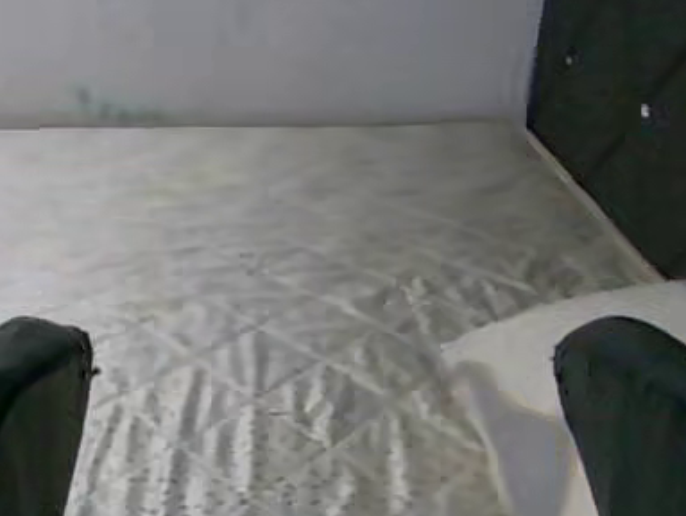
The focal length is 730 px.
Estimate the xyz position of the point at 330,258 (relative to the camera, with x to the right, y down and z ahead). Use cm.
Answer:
(-1.8, 0.2, 96.0)

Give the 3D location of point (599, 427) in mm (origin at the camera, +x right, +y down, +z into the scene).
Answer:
(33, 22, 98)

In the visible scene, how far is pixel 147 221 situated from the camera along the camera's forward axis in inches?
40.55

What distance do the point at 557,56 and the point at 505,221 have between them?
348mm

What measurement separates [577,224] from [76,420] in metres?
1.04

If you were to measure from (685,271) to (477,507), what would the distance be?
1.429 ft

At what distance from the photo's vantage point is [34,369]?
0.08 metres

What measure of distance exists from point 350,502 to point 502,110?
0.97 meters

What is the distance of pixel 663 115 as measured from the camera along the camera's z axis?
3.084ft

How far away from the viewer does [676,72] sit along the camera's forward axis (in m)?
0.92

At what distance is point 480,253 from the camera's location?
3.242 ft

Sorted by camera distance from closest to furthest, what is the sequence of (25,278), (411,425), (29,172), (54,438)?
(54,438) → (411,425) → (25,278) → (29,172)

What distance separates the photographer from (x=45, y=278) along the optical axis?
890 millimetres

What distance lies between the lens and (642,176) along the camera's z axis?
98.6 cm

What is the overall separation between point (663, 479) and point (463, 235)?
0.95 metres

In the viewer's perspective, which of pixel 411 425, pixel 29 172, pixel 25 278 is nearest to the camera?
pixel 411 425

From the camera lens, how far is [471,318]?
85.6 cm

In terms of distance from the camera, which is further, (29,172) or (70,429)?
(29,172)

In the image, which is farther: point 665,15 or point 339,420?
point 665,15

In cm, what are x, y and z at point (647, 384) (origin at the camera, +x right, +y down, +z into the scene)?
(3.5, 1.5, 8.6)

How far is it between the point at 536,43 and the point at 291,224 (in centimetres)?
61.2

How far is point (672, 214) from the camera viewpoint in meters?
0.92

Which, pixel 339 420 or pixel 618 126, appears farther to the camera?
pixel 618 126
